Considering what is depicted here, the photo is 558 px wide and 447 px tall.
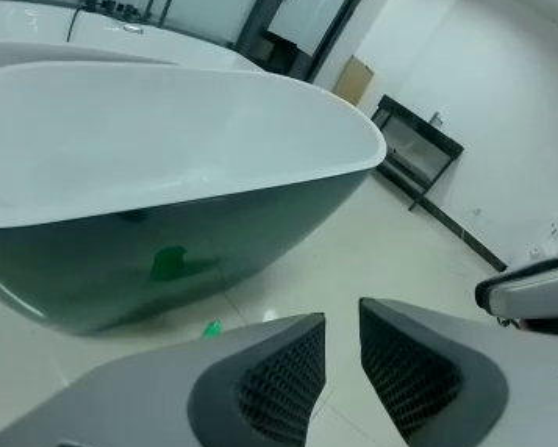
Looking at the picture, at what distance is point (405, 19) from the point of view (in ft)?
5.226

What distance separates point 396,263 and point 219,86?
1313mm

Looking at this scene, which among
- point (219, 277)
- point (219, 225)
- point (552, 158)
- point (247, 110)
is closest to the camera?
point (219, 225)

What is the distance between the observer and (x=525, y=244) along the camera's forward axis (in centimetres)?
165.7

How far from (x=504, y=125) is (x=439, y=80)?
833 millimetres

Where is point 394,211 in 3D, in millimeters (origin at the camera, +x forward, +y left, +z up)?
(1908, -1010, 86)

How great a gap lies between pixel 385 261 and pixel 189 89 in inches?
50.33

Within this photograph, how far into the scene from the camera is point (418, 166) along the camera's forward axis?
2.167m

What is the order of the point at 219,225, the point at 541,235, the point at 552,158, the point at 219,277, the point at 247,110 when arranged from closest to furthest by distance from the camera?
1. the point at 219,225
2. the point at 219,277
3. the point at 247,110
4. the point at 552,158
5. the point at 541,235

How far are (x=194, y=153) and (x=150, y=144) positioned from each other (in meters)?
0.184

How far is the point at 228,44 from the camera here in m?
1.405

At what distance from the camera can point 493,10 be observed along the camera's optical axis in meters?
1.137

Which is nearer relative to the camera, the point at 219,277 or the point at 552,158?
the point at 219,277

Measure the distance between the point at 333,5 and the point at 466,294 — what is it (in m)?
2.615

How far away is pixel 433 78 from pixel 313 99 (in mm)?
1955

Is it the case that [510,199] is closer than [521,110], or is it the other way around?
[521,110]

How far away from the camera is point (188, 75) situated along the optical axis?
0.679 metres

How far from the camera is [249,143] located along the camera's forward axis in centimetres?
98.6

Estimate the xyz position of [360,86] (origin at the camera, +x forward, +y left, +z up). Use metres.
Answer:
(2.079, -0.794, 1.419)

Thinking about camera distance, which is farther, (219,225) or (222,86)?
(222,86)

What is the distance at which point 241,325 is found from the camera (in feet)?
2.432

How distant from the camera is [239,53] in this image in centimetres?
145.0

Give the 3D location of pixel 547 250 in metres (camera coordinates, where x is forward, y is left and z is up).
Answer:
(1.484, -2.727, -0.420)
